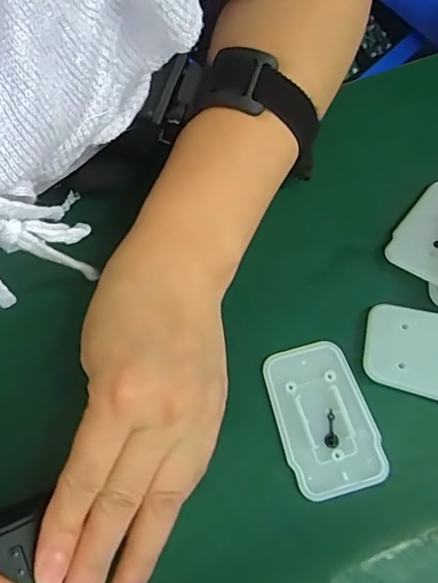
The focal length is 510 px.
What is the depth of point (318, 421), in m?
0.245
